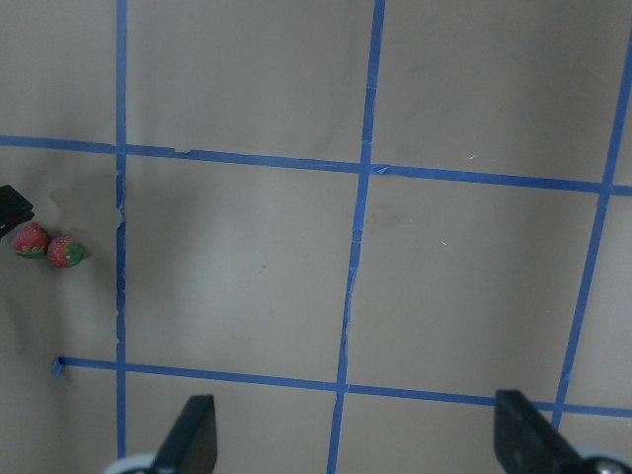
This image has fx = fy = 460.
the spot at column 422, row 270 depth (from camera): 18.6 inches.
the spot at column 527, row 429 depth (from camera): 4.8 inches.
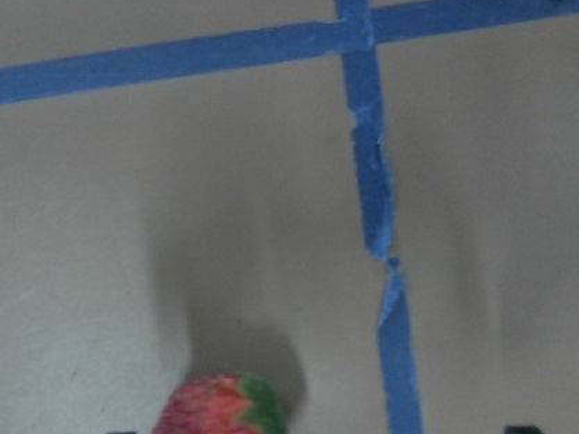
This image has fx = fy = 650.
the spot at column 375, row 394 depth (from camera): 7.3 inches.
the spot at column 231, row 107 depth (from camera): 7.0 inches.
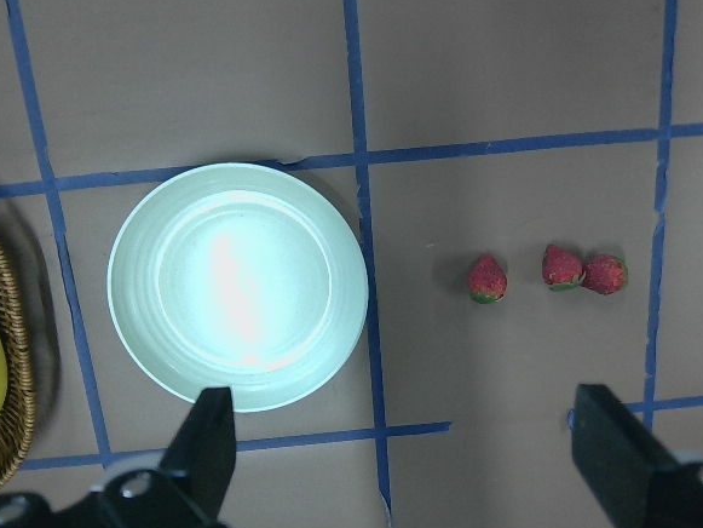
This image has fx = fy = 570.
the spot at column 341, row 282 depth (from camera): 17.6 inches.
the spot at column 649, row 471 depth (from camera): 4.2 inches.
